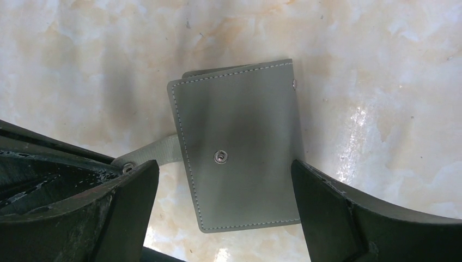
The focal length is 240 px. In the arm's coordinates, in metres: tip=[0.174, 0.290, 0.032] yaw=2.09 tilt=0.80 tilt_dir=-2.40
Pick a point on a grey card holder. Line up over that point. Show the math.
Grey card holder: at (235, 107)
Going straight down, the gripper lands at: (225, 164)
Offset right in the picture ≈ 0.006 m
Offset up in the picture ≈ 0.036 m
Picture right, in the arm's axes = (cos(yaw), sin(yaw)) = (cos(2.09), sin(2.09)) = (-0.496, 0.868)
Picture up, in the arm's axes = (-sin(yaw), cos(yaw)) = (-0.868, -0.496)
Move = offset right * picture right + offset up * picture up = 0.006 * (-0.496, 0.868) + 0.036 * (-0.868, -0.496) = (-0.034, -0.013) m
Target = tip + move = (0.174, 0.290) + (-0.034, -0.013) = (0.140, 0.277) m
Length of the move = sqrt((-0.034)^2 + (-0.013)^2) = 0.036 m
Lined up before the move (within 0.02 m)? 0.036 >= 0.02, so no
